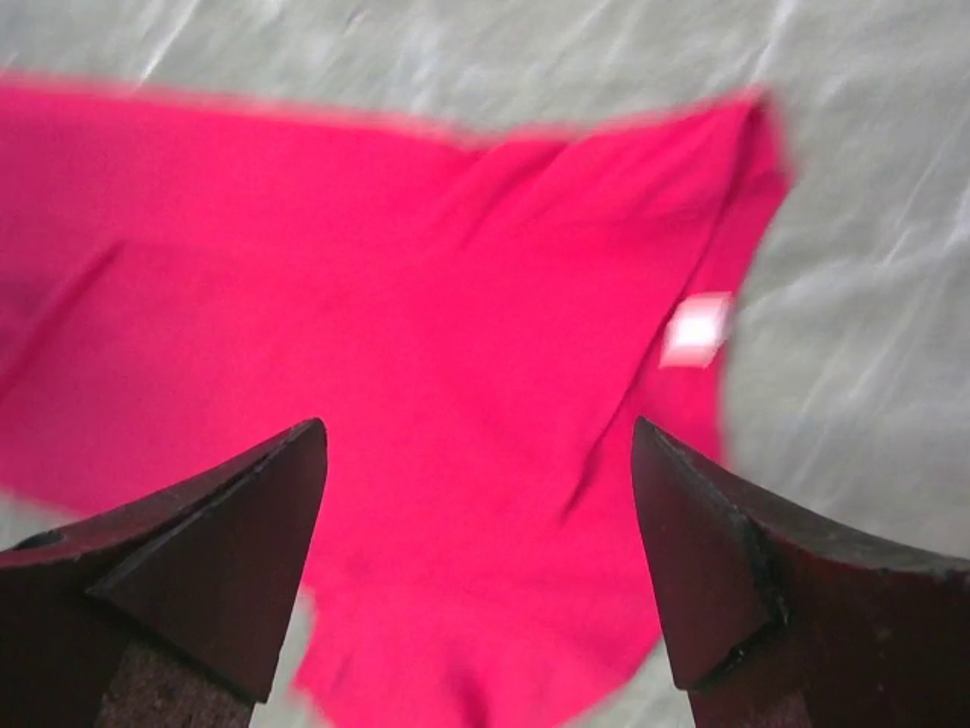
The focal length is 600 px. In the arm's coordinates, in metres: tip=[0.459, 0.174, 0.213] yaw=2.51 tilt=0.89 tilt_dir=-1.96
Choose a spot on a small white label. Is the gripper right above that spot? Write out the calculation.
Small white label: at (697, 328)
Spot straight below the gripper: (588, 386)
Error right in the picture ≈ 0.059 m
Error up in the picture ≈ 0.032 m
Picture right, in the arm's axes = (cos(yaw), sin(yaw)) = (cos(2.51), sin(2.51)) = (-0.807, 0.590)
Picture up, in the arm's axes = (-sin(yaw), cos(yaw)) = (-0.590, -0.807)
Move = error right * picture right + error up * picture up = 0.059 * (-0.807, 0.590) + 0.032 * (-0.590, -0.807) = (-0.066, 0.009) m
Target = tip + move = (0.459, 0.174) + (-0.066, 0.009) = (0.393, 0.183) m
Distance to move = sqrt((-0.066)^2 + 0.009^2) = 0.067 m
Lined up (within 0.02 m)? 0.067 >= 0.02, so no
